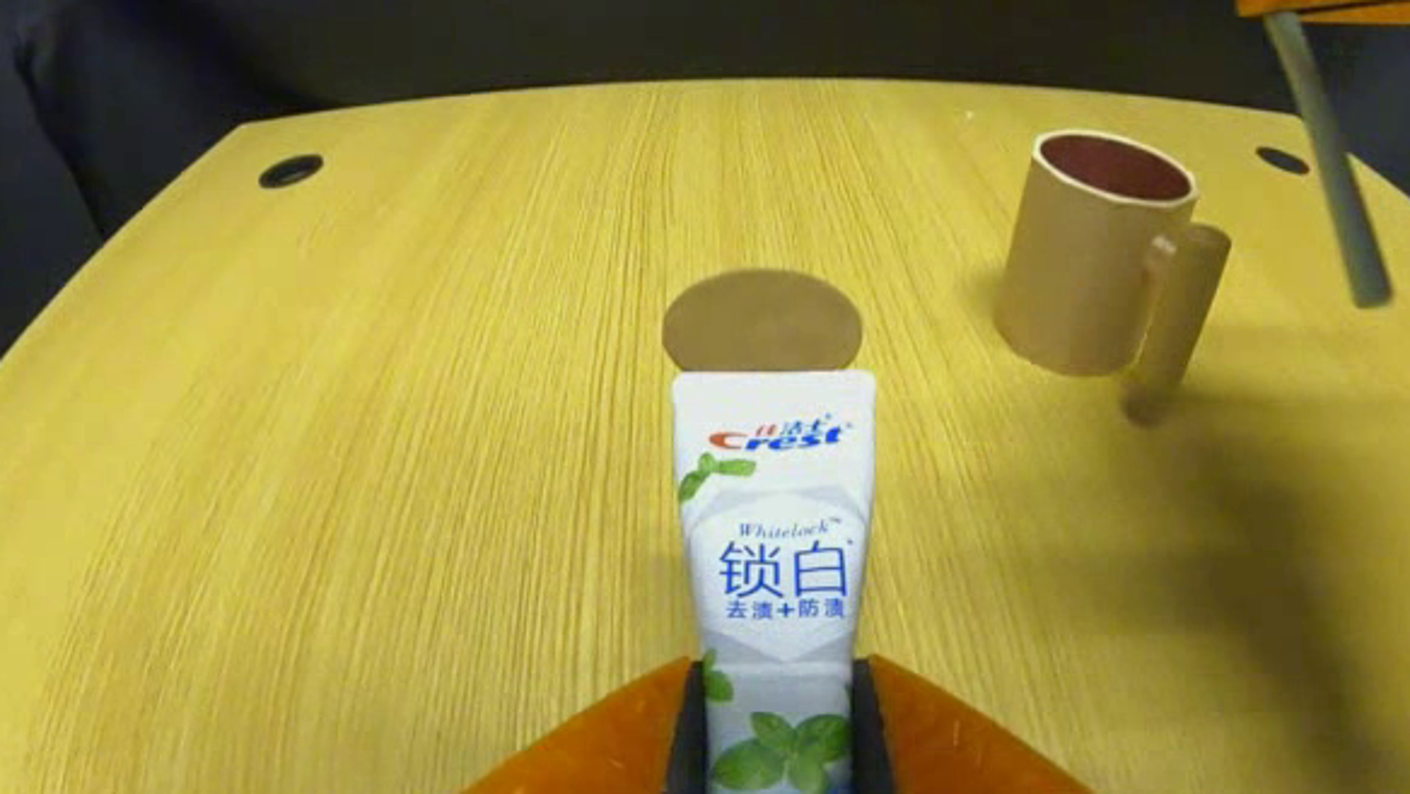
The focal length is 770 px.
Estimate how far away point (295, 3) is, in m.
0.473
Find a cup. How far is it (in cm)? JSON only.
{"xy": [1116, 264], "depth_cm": 28.5}
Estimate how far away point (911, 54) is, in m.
0.587
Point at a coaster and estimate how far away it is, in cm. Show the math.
Location: (761, 317)
Opposite edges: (665, 319), (860, 319)
Size in the image = 860 − 665 = 195 px
Actual size ≈ 9.0 cm
Distance from the camera = focal length × actual size ÷ size in the image = 770 × 9.0 ÷ 195 = 35.5 cm
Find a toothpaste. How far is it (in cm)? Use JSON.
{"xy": [771, 433], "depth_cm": 13.5}
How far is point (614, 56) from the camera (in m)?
0.564
